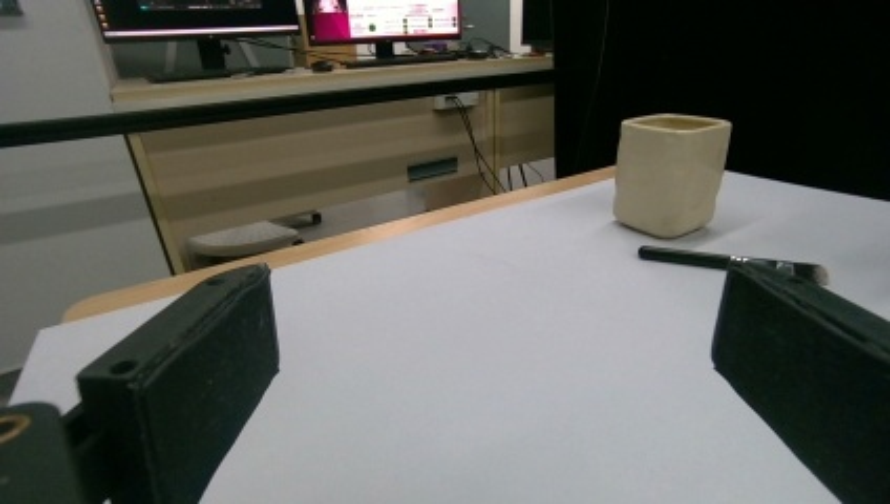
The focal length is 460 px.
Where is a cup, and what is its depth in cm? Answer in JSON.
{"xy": [674, 143], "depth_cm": 41.0}
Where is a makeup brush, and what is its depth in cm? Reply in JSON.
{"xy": [702, 259], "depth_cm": 39.6}
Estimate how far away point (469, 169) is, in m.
1.759
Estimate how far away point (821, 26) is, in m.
0.802
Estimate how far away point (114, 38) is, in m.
1.382
